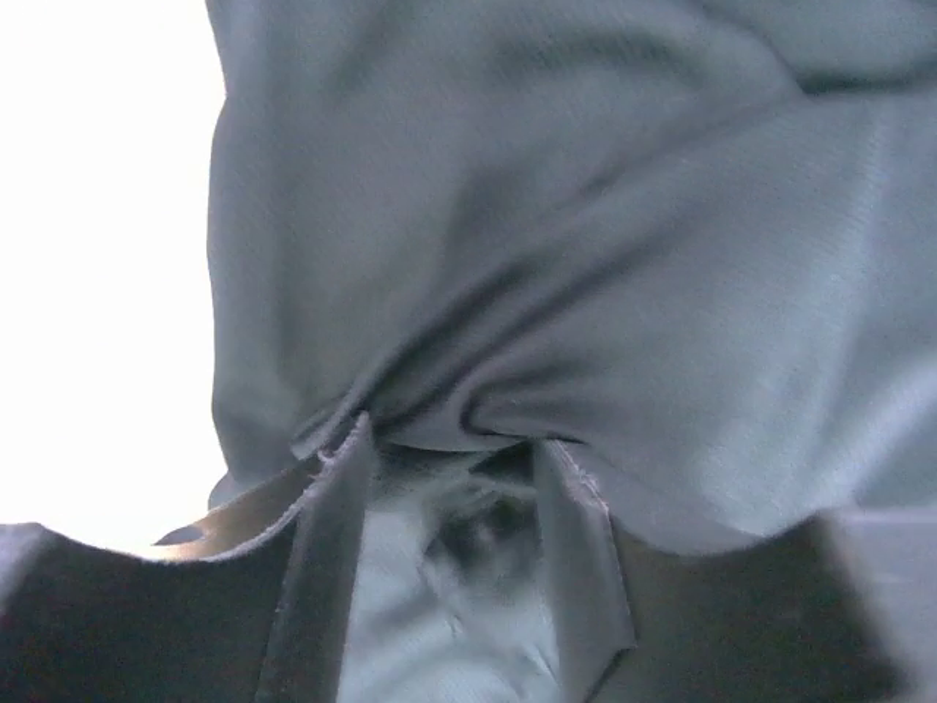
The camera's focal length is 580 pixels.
From the hand's current position, the fabric at (622,230) is to the right.
The range from the camera to the fabric at (622,230) is 12 centimetres.
